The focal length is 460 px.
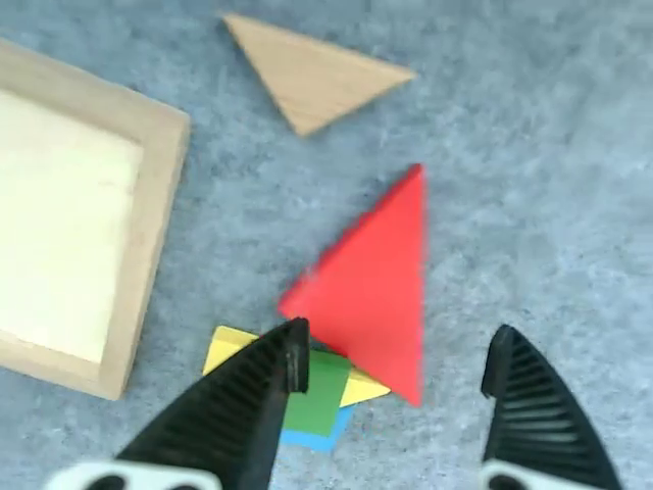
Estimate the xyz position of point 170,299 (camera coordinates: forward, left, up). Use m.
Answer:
(0.164, 0.060, -0.019)

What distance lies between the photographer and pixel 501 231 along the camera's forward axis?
14.3 cm

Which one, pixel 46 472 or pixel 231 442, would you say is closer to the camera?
pixel 231 442

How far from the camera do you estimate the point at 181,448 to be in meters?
0.080

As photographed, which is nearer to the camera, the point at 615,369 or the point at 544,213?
the point at 544,213

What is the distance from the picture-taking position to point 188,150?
0.135 metres

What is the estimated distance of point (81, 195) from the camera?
14.3cm

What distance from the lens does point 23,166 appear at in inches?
5.48

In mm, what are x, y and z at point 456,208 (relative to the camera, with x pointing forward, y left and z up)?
(140, -36, 11)

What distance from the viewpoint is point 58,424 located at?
0.201 metres

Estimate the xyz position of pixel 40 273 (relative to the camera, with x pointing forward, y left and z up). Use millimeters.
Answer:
(159, 103, -9)

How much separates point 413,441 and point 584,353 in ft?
0.255

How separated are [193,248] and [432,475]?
0.146 m

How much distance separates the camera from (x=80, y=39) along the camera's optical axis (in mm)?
121

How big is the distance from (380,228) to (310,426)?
0.080 meters

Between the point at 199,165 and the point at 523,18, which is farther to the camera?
the point at 199,165

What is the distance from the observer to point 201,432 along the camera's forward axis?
83 millimetres

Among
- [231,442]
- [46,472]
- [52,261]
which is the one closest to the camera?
[231,442]

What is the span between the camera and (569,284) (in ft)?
0.497

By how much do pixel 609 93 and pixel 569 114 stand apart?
0.011m

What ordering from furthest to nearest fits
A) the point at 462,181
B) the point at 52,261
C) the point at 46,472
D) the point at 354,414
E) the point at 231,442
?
1. the point at 46,472
2. the point at 354,414
3. the point at 52,261
4. the point at 462,181
5. the point at 231,442

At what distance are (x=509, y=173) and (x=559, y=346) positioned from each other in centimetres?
7.1

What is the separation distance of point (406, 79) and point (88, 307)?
5.30 inches
